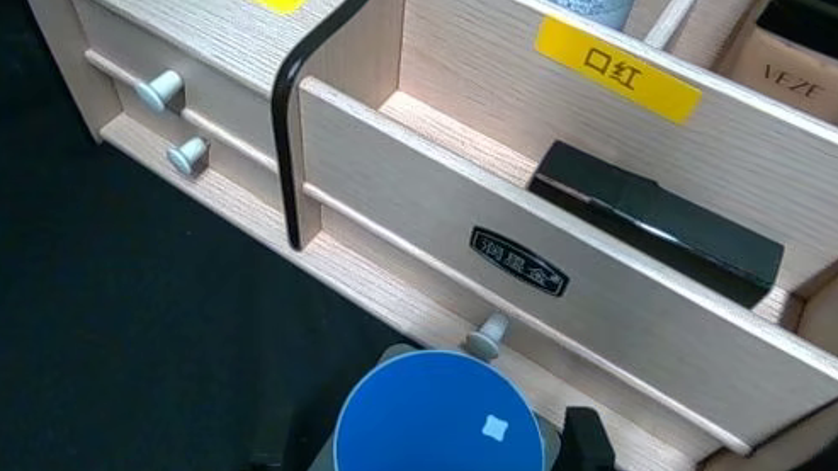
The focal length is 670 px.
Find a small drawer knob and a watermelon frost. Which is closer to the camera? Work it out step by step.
Small drawer knob: at (492, 332), depth ~ 22.2 cm
Watermelon frost: at (435, 456), depth ~ 16.8 cm
Depths: 16.8 < 22.2
Closer: watermelon frost
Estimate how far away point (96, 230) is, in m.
0.26
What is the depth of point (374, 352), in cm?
24.1
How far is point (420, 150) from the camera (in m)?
0.18
